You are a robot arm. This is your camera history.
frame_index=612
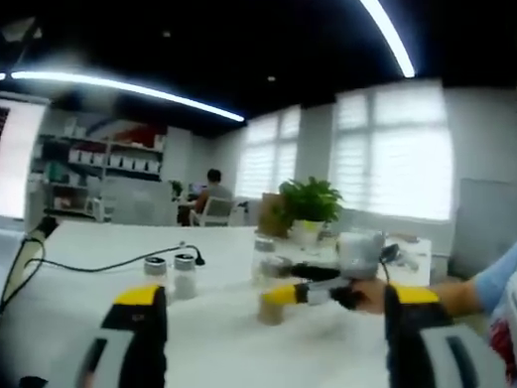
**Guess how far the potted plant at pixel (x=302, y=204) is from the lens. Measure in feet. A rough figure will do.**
4

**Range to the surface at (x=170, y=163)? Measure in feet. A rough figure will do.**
16

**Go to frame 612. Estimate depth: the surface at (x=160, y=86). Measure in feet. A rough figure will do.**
11

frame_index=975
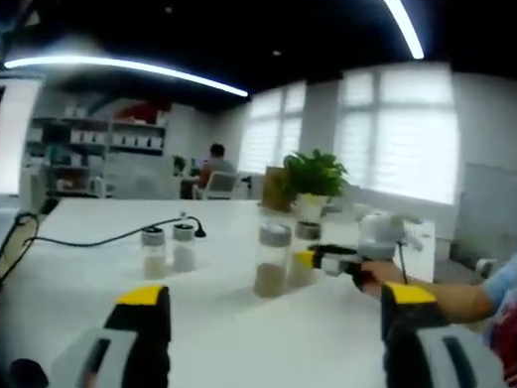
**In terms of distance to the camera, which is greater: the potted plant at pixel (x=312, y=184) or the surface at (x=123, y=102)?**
surface at (x=123, y=102)

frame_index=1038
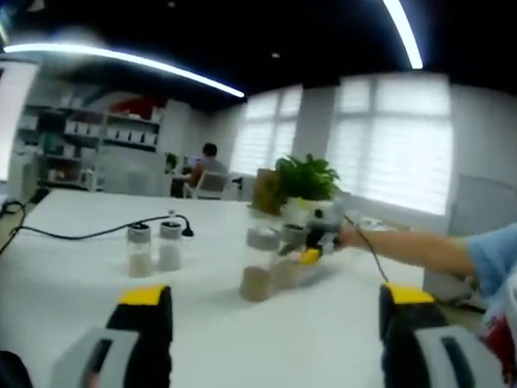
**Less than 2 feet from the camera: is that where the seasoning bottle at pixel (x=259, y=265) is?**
yes

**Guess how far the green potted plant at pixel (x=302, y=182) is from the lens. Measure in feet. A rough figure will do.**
3

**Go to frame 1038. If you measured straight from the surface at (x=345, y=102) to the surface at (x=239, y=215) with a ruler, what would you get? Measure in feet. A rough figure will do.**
8

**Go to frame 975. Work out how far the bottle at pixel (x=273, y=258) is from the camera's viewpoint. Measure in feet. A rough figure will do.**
1

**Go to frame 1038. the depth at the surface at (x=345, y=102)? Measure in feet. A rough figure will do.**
9

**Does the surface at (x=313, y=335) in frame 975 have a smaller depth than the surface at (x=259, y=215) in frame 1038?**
yes

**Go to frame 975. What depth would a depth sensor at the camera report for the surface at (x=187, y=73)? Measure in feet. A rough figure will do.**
11

